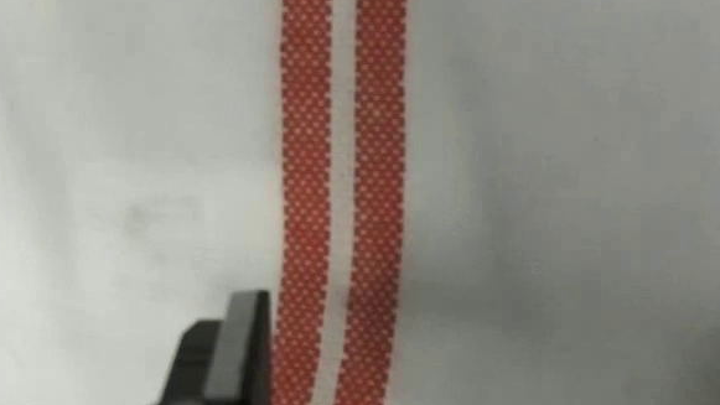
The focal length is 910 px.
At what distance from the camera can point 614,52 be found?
16.1 centimetres

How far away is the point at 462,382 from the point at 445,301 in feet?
0.054

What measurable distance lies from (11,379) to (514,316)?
12.0 centimetres

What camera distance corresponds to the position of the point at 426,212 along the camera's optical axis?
17.6 centimetres

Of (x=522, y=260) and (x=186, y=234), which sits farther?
(x=186, y=234)

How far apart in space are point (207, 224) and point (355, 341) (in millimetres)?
40

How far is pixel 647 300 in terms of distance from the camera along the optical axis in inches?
6.46

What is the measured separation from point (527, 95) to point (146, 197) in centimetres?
8.3

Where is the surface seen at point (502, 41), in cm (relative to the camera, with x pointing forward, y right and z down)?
(16.7, 2.6, -2.9)

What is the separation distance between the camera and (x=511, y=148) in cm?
16.9

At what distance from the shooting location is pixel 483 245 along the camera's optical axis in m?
0.172

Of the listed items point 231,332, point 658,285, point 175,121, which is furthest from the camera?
point 175,121

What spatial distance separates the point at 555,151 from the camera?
0.167 m

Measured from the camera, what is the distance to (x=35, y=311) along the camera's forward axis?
20.7 centimetres

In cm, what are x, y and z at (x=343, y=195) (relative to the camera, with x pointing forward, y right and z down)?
(18.0, -0.3, -0.1)

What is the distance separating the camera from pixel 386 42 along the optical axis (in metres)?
0.174

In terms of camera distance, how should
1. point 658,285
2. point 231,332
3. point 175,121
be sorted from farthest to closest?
point 175,121, point 658,285, point 231,332

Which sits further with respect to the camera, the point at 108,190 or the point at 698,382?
the point at 108,190

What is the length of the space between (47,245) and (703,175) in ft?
0.453

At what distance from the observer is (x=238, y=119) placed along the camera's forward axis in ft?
0.607

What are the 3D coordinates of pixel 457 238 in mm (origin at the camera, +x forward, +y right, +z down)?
(174, 19, 7)

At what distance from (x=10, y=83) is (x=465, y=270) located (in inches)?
4.26

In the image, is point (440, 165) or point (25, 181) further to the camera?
point (25, 181)
